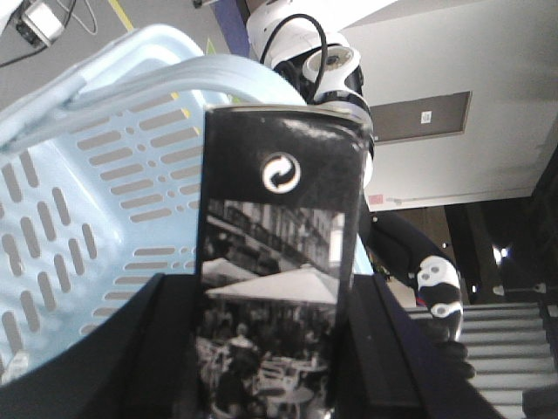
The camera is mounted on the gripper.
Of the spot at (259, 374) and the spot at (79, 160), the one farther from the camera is the spot at (79, 160).
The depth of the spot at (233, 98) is 219 mm.
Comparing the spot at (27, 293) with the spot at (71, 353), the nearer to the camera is the spot at (71, 353).
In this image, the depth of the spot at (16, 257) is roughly 308 mm.
